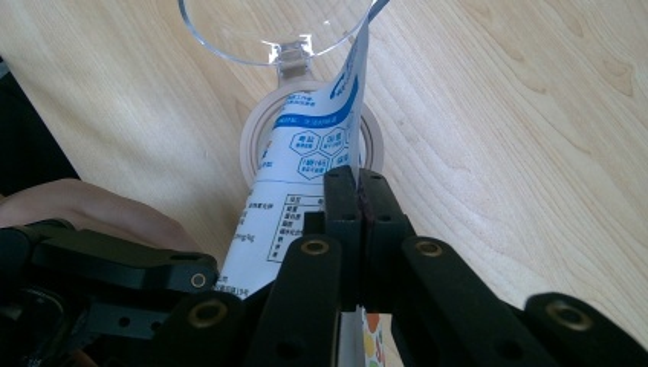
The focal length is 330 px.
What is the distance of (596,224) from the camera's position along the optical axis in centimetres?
27.8

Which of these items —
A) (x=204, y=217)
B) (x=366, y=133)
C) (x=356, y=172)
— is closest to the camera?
(x=356, y=172)

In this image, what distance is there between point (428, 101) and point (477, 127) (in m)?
0.047

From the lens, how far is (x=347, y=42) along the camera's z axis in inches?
11.04

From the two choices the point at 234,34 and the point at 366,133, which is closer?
the point at 366,133

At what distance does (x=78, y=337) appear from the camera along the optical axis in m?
0.106

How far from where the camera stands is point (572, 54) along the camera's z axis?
286mm

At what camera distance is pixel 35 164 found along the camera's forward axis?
0.953ft

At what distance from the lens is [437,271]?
0.066 meters

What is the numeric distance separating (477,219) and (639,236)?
0.140m

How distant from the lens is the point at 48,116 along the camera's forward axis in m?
0.270

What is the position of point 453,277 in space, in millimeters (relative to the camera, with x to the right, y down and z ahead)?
(25, 18, 64)

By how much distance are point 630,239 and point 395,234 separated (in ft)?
1.033

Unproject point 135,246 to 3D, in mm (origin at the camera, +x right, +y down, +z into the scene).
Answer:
(-66, 22, 117)

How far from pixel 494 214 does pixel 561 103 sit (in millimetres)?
114

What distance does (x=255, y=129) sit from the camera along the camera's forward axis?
0.181 m

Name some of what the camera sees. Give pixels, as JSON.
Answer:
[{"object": "glass", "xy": [278, 31]}]

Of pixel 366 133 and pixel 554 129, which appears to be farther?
pixel 554 129
